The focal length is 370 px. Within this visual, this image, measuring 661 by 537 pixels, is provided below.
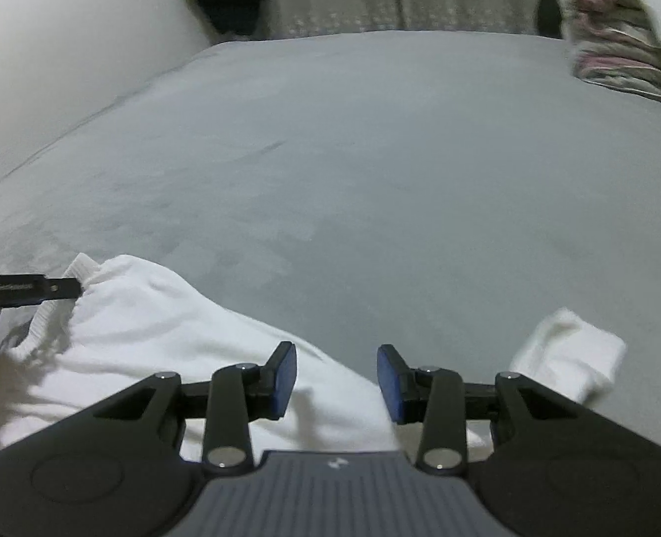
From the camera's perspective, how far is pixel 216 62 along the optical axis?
3.827 ft

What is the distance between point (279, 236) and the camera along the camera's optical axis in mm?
305

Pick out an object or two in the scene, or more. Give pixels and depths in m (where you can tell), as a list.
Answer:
- white wall (34,57)
- white garment (157,328): 0.237 m

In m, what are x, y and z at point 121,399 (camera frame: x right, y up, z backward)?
(-0.050, -0.031, -0.074)

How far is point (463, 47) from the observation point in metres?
0.820

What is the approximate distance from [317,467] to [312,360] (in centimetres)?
14.3

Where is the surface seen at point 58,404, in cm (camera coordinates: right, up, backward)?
(-19.0, -9.6, -19.2)

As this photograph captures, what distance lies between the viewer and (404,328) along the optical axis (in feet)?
0.714

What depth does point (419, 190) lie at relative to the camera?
32.5 centimetres

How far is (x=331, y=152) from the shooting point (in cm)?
41.1

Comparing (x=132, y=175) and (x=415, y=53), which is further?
(x=415, y=53)

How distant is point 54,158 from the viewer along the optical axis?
2.407 feet

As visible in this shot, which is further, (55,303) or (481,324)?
(55,303)

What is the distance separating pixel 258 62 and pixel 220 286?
0.971 m

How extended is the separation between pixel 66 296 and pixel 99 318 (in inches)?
1.88

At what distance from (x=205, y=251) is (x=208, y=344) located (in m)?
0.117

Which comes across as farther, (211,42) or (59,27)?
(211,42)

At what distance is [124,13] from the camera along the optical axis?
1.532 meters
